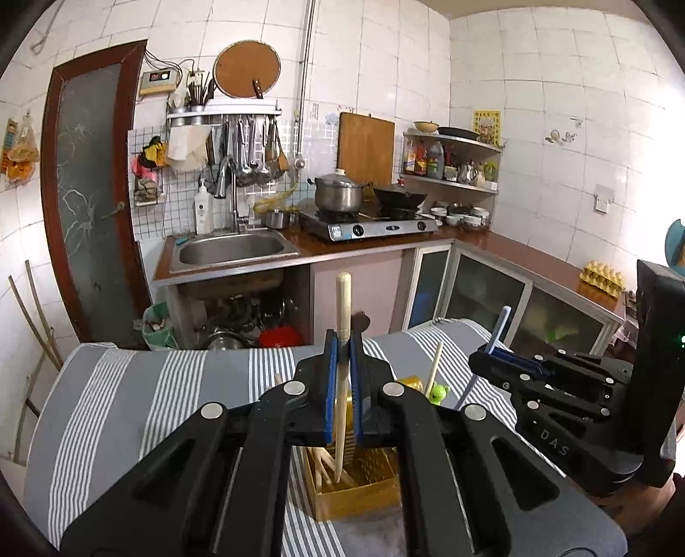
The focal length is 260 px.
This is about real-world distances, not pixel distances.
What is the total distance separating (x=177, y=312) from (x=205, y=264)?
0.219 meters

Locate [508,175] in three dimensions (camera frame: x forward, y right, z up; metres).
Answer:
(1.557, 1.218, 0.715)

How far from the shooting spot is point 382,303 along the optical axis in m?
1.458

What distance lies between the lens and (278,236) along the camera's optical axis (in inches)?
48.42

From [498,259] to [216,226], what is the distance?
4.959 feet

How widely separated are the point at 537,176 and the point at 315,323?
1729 millimetres

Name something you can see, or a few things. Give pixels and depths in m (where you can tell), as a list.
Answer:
- wooden chopstick (341,364)
- yellow utensil basket (364,493): 0.177 m

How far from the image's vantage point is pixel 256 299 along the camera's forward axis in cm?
143.8

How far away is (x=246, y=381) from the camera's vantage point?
1.374 ft

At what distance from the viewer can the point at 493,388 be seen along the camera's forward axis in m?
0.419

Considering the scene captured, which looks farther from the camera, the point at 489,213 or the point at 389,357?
the point at 489,213

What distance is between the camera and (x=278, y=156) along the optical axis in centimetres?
129.1

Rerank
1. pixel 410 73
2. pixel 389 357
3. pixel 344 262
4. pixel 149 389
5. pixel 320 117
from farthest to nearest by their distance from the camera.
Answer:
1. pixel 410 73
2. pixel 320 117
3. pixel 344 262
4. pixel 389 357
5. pixel 149 389

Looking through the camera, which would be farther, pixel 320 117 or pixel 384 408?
pixel 320 117

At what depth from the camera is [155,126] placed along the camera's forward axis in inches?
36.39

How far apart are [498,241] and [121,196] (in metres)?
2.284

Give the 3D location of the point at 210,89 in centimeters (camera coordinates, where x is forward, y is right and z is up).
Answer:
(98.0, -67.0, 93.4)

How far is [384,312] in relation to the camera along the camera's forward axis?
4.931 ft
